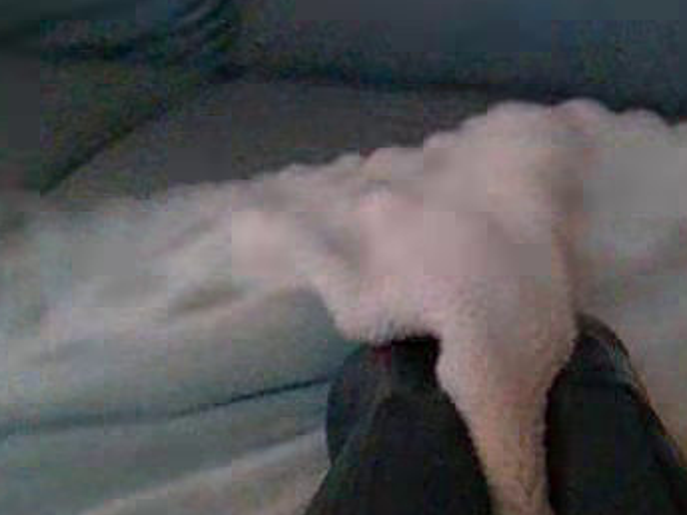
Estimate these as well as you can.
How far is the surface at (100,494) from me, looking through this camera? around 0.099 m
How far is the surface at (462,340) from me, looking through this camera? around 0.074 m
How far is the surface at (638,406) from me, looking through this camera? around 0.067 m
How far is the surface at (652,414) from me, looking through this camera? around 0.067 m
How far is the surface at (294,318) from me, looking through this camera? around 0.107 m
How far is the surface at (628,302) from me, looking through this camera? around 0.115 m
